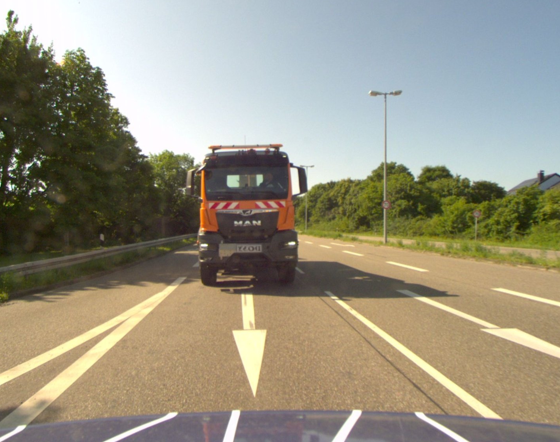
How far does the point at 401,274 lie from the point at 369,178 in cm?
5683

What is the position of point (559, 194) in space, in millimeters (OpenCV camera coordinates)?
(21256, -1976, 30719)

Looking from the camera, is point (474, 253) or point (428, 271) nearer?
point (428, 271)

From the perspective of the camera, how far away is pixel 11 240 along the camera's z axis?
60.0 feet

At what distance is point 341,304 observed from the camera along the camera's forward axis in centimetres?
750

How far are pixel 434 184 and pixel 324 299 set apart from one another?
206 ft

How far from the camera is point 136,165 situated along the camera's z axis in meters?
27.1

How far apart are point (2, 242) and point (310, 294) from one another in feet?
63.0

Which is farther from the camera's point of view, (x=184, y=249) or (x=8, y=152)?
(x=184, y=249)

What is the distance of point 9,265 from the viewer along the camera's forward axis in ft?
44.2

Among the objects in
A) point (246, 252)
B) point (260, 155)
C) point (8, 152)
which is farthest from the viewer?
point (8, 152)

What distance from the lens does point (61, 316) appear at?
6458 millimetres

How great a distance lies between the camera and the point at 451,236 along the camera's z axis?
132 ft

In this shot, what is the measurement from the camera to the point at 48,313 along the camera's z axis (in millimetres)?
6773

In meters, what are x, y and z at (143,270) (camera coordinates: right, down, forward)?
(-5.57, 1.99, 13.81)

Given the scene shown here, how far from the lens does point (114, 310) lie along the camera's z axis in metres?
6.96

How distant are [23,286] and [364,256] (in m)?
14.0

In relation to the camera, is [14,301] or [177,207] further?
[177,207]

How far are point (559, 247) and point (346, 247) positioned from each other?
1221 centimetres

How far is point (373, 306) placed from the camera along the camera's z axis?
7342mm

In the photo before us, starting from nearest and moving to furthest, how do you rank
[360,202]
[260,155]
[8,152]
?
[260,155] → [8,152] → [360,202]

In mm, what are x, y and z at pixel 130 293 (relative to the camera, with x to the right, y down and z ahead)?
(-3928, 1893, 8837)

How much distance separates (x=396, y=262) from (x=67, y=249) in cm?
1710
